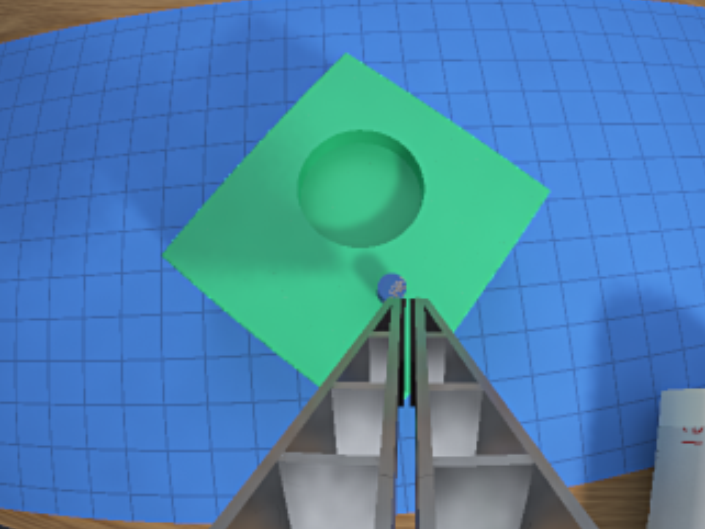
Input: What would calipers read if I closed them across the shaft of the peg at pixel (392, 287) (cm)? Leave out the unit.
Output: 0.9
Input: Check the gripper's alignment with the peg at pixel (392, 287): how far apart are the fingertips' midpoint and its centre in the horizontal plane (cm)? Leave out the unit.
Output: 1.3
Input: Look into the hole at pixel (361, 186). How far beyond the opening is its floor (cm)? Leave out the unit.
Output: 1.0
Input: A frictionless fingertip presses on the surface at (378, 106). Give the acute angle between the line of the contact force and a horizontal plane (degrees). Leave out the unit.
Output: 90
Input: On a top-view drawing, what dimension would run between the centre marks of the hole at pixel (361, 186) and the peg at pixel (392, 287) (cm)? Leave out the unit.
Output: 3.7
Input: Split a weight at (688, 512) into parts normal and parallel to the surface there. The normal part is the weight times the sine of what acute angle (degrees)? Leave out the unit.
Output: 28
